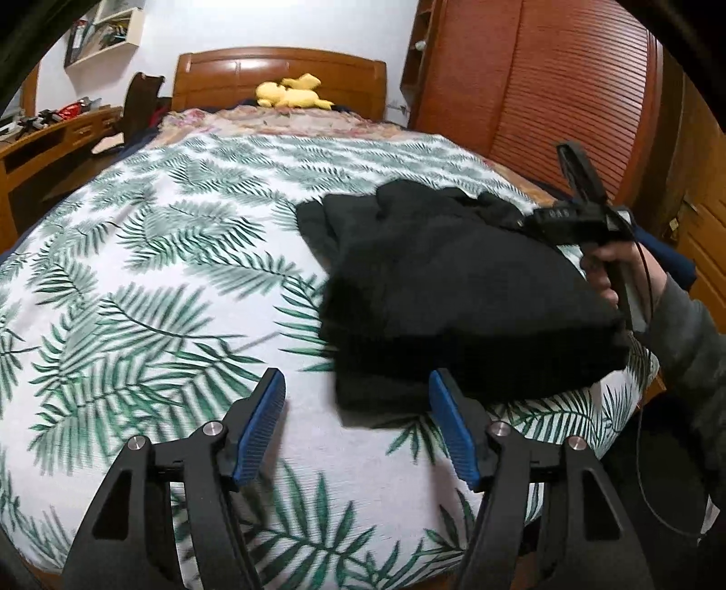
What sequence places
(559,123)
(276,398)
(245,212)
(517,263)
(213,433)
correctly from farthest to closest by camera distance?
(559,123) > (245,212) > (517,263) > (276,398) > (213,433)

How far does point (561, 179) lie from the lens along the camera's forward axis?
69.7cm

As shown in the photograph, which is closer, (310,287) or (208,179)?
(310,287)

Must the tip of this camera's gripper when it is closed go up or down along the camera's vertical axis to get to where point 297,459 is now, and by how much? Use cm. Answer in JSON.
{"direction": "down", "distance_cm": 3.1}

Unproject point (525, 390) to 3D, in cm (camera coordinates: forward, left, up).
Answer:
(14.2, -10.2, -5.1)

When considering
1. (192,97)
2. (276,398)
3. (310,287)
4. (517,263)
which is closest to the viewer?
(276,398)

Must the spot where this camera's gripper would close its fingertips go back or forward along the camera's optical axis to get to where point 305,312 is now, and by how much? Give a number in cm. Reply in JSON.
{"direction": "forward", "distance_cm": 5.0}

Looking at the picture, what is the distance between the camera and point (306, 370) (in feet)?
0.47

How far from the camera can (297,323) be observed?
6.69 inches

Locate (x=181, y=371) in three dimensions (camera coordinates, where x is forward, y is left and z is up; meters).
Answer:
(0.124, 0.092, -0.034)

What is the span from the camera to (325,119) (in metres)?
1.17

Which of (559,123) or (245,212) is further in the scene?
(559,123)

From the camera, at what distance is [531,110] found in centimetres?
71.3

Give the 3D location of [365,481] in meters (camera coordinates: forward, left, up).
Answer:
(0.103, -0.004, -0.075)

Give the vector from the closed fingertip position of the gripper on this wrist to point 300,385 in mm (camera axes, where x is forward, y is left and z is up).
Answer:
(5, 28, -5)

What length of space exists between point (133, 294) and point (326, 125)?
4.298 feet

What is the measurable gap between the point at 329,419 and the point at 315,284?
0.366 feet

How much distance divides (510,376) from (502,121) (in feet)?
3.96

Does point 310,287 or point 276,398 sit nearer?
point 276,398

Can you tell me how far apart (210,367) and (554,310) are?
0.19m

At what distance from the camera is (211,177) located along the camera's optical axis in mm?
396

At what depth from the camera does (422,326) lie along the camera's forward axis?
0.12m

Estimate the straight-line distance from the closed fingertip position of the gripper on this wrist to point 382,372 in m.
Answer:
0.01

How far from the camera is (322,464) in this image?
106 millimetres

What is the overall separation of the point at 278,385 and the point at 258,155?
58.3cm

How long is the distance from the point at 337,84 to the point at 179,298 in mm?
1811

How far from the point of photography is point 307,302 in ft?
0.62
